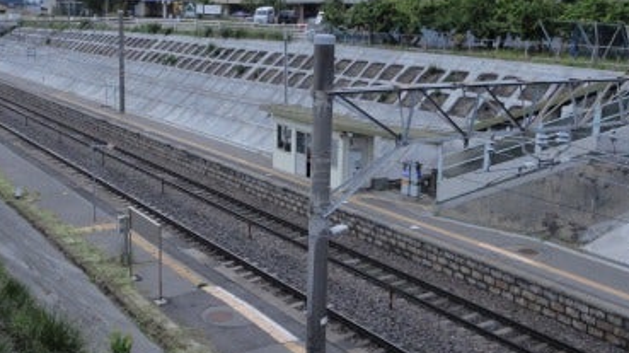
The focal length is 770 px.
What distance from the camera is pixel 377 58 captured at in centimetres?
3043

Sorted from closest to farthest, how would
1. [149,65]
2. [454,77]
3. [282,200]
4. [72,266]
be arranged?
[72,266] → [282,200] → [454,77] → [149,65]

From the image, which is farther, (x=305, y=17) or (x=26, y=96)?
(x=305, y=17)

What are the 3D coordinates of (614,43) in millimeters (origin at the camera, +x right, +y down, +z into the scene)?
(9952, -4414, 25275)

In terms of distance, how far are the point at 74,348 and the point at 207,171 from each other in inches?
607

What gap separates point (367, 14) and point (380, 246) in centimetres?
1913

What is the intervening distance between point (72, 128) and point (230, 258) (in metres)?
19.1

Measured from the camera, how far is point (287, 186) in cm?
2077

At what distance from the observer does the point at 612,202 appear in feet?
52.9

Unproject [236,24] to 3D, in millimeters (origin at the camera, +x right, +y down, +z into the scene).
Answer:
(-4686, -9069, 45440)

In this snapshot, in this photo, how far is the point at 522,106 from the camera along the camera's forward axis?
2162cm

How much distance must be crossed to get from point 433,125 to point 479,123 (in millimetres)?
3524

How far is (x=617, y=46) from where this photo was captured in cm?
2489

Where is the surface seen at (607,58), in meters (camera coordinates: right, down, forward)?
(9.64, -3.87, 25.07)

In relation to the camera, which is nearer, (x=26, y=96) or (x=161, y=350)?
(x=161, y=350)

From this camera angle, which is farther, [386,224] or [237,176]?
[237,176]

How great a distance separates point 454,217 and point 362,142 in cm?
368

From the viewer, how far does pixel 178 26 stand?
48198 millimetres

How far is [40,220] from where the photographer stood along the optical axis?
18271 mm

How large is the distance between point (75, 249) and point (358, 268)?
5970 millimetres

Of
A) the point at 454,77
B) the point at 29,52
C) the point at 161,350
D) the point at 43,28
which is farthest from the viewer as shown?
the point at 43,28

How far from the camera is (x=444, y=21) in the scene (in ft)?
96.9

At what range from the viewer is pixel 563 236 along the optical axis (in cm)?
1621
